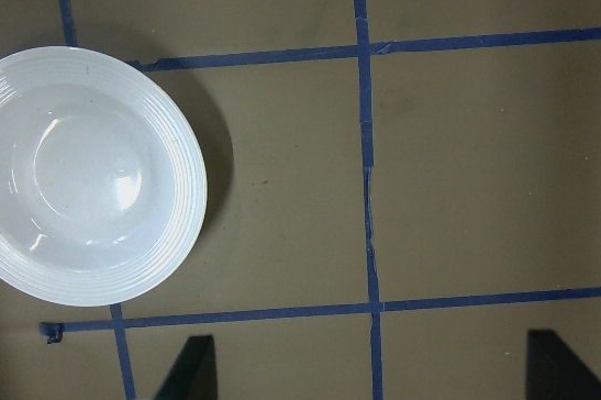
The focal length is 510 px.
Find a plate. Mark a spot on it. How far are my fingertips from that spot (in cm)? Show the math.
Where the fingertips would meet: at (367, 343), depth ≈ 16.0 cm
Plate: at (91, 192), depth ≈ 45.4 cm
Forward = object depth - fingertip depth = 45.4 - 16.0 = 29.4 cm
Right of the fingertips ≈ -22.3 cm
Down from the fingertips ≈ -2.8 cm
Total distance = sqrt(forward^2 + right^2 + down^2) = sqrt(29.4^2 + (-22.3)^2 + (-2.8)^2) = 37.0 cm
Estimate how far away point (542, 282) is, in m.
0.481
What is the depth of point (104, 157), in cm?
44.6
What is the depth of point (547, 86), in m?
0.440
